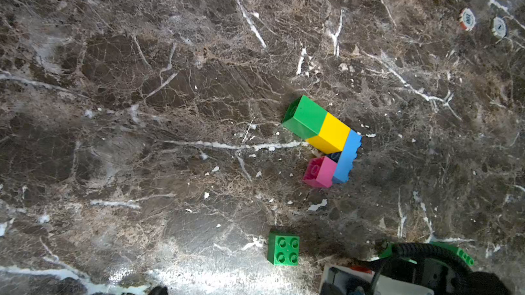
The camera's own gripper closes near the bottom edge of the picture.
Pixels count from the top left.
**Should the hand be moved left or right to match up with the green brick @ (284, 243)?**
For the green brick @ (284, 243), it's right.

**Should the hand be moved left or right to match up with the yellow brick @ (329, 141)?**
For the yellow brick @ (329, 141), it's right.

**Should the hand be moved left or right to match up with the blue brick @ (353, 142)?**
For the blue brick @ (353, 142), it's right.

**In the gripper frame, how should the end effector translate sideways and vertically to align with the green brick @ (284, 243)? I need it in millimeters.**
It's 51 mm right and 96 mm down.

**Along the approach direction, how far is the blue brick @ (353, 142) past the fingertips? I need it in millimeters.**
About 200 mm, forward only.

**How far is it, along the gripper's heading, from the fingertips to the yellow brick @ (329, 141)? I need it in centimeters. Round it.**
Approximately 19 cm.

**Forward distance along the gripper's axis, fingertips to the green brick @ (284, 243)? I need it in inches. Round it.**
It's 5 in.

